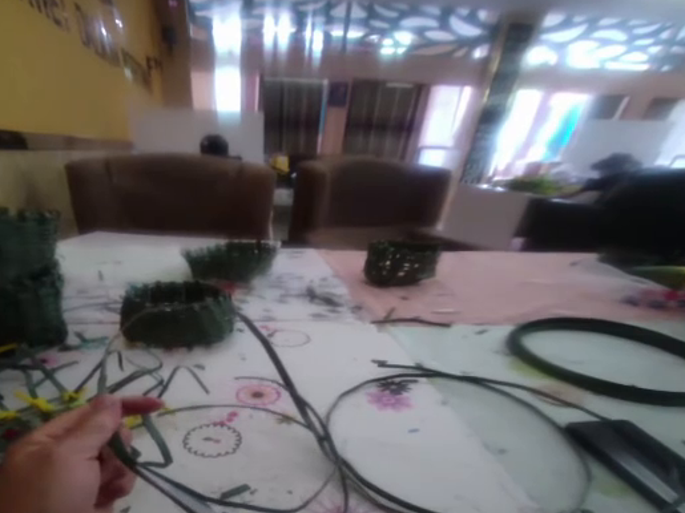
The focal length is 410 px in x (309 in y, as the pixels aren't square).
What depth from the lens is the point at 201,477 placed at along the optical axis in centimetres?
29.3

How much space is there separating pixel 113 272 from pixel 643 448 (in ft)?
3.080

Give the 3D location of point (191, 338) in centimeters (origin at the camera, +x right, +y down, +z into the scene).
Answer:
(-20.8, 14.3, 53.7)

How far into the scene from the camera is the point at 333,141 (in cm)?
546.1

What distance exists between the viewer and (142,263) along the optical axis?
916 mm

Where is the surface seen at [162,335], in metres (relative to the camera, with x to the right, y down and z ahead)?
(-0.244, 0.135, 0.523)

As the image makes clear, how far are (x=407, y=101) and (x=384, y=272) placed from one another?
5899mm

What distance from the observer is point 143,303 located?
0.510m

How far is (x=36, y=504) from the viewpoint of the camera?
0.133 meters

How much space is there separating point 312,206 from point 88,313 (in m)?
1.240

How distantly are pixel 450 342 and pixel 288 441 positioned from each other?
377 mm

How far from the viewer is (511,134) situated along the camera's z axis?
7112 millimetres

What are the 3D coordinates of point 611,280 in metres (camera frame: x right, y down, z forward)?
(0.624, 0.092, 1.120)

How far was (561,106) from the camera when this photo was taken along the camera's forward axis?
695.6cm

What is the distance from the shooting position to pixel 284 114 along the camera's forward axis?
17.993ft

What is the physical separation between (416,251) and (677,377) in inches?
20.03

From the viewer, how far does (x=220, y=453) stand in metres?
0.324

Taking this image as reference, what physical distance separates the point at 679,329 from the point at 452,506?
72.9 centimetres
